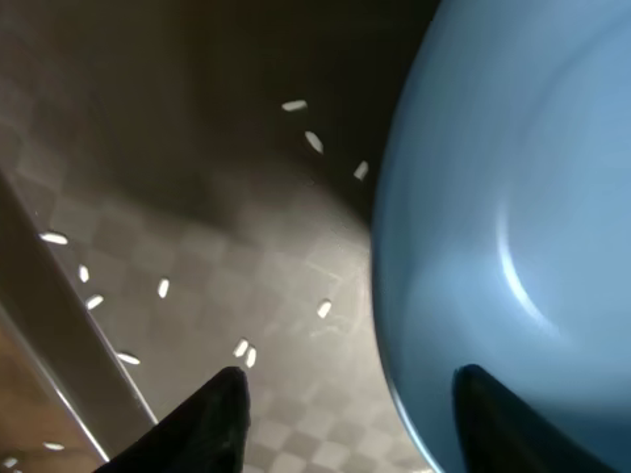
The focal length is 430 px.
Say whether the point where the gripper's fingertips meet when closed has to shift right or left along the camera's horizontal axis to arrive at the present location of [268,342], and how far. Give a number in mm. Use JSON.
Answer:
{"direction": "left", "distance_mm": 22}

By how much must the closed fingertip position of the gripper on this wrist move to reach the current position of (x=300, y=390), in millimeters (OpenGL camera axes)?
(-12, -21, -56)

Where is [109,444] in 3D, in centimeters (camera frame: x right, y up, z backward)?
(-7.5, -7.7, -16.3)

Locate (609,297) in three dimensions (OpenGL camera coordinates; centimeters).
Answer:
(9.9, -2.1, -13.5)

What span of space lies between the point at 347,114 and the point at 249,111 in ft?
0.09

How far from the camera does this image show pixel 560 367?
0.458 ft

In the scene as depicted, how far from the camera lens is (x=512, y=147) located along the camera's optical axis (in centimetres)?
11.9

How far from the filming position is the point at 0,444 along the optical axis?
0.540 feet

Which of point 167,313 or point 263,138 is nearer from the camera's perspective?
point 263,138

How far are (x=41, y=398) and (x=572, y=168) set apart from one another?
193mm

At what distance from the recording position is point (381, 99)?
116 millimetres

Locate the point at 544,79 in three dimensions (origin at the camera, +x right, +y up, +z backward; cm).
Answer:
(6.4, 4.4, -11.3)

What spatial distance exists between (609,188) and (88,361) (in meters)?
0.18

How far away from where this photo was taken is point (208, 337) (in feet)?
0.47

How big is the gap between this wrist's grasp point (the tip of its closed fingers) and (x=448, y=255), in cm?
4.8

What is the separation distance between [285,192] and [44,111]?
6.9cm

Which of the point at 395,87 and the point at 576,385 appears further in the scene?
the point at 576,385

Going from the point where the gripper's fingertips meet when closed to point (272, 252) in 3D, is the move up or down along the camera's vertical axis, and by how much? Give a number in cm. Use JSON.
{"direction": "up", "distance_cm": 2.9}

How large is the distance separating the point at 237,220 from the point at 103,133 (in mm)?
43

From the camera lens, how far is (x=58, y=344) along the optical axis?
14.8cm

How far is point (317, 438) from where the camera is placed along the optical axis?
6.23 inches

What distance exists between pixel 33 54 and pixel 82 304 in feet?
0.24

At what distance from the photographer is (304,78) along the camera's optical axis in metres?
0.12

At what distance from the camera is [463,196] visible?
0.12m
